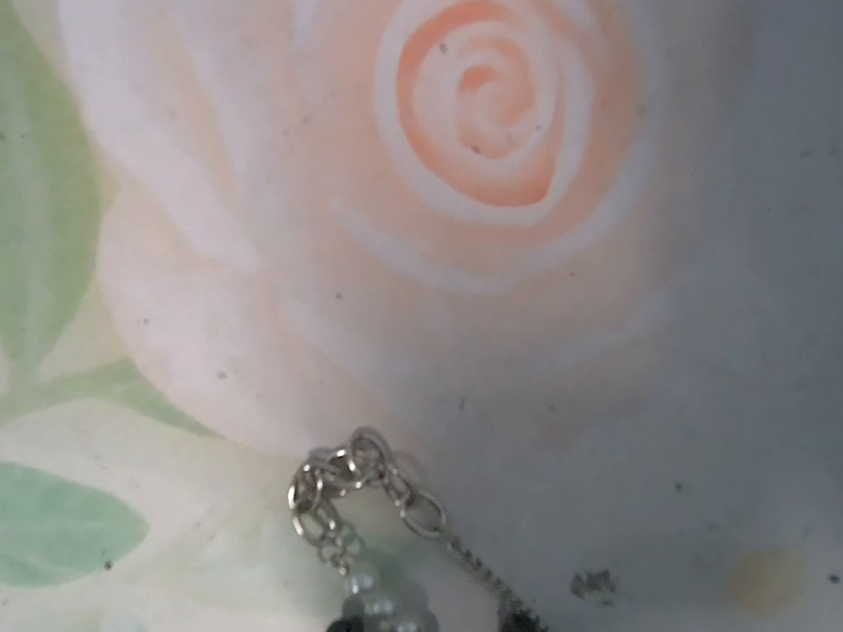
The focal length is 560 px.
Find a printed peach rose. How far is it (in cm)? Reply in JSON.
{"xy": [405, 5], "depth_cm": 7.2}
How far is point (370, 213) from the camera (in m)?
0.078
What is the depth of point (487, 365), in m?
0.083
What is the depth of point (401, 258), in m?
0.080
